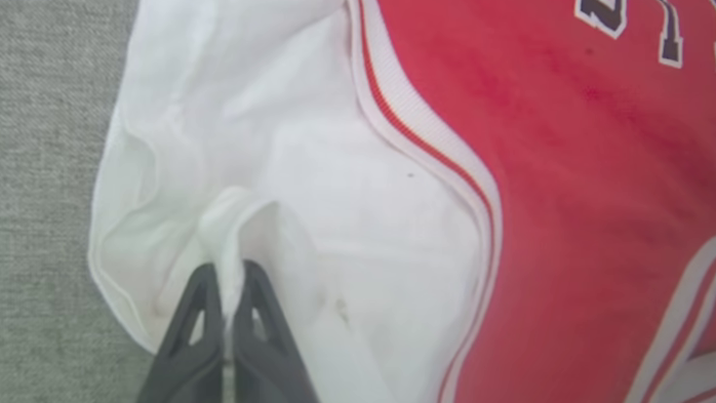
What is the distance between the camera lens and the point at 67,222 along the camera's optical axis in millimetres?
110

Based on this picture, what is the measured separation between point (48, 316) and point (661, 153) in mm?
208

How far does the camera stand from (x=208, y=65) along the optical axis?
0.124 metres

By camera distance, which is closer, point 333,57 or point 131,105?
point 131,105

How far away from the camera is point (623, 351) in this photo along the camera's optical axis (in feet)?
0.578

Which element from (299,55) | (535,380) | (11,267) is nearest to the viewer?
(11,267)

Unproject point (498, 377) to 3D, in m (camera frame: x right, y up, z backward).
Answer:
(0.041, -0.053, -0.158)

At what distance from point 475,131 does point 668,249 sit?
0.273 feet

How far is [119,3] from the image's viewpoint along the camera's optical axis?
124 millimetres

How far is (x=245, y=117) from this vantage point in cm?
13.0

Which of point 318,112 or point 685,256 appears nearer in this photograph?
point 318,112

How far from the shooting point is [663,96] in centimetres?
20.5

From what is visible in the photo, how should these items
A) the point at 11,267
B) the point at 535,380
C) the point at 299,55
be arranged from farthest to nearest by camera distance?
the point at 535,380
the point at 299,55
the point at 11,267

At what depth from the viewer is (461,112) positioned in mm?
166

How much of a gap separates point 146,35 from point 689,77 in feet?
0.654

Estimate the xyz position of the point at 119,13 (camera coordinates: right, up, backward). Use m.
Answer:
(-0.061, 0.049, -0.123)

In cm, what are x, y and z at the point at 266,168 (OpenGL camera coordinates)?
(-2.4, 0.9, -13.2)

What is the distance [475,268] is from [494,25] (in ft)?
0.262

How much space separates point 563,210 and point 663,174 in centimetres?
5.1

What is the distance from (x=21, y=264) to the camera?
0.342 feet

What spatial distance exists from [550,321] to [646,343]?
1.42 inches

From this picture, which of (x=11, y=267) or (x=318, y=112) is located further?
(x=318, y=112)

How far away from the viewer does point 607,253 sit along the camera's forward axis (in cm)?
18.1
